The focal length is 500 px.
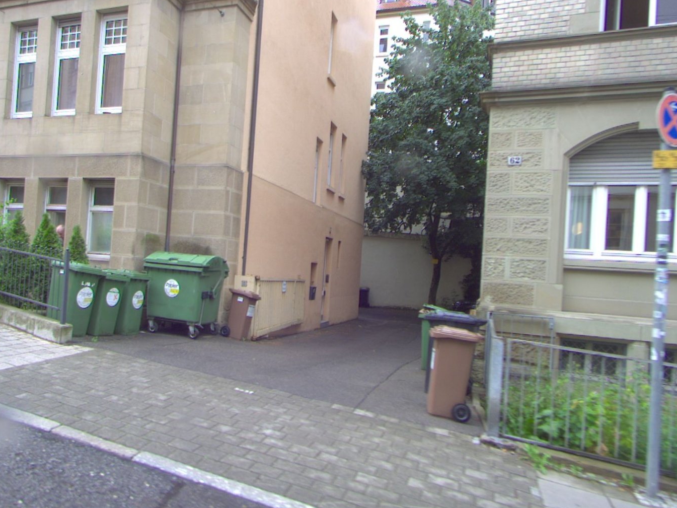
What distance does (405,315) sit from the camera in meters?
24.5

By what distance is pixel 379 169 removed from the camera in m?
19.2

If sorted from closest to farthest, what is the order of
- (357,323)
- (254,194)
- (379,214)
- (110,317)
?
(110,317)
(254,194)
(357,323)
(379,214)

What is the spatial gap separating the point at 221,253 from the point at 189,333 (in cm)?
158

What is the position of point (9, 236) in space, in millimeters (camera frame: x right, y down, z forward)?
(-5158, -270, 7292)

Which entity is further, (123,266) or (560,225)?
(123,266)

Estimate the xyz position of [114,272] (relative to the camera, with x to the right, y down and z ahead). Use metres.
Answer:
(-3.80, 0.30, 8.05)

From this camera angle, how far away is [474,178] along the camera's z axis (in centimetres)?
1936

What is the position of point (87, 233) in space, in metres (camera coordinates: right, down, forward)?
(-4.90, -0.39, 9.25)

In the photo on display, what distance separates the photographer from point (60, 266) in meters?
6.83

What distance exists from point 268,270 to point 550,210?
20.1 ft

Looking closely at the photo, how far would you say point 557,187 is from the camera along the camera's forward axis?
8014 mm

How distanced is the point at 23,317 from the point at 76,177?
3.49 meters

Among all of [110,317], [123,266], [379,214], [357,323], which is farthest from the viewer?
[379,214]

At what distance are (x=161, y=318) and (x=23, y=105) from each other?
19.6 feet

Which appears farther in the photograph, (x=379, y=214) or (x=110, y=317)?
(x=379, y=214)

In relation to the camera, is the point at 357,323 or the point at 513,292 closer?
the point at 513,292

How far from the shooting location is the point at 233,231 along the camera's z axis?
385 inches

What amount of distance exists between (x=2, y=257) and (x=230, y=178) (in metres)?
4.17

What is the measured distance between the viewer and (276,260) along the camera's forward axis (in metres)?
12.0

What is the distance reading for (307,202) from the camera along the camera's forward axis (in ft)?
45.7

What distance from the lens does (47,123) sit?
9.41 meters

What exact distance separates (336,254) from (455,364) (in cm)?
1196
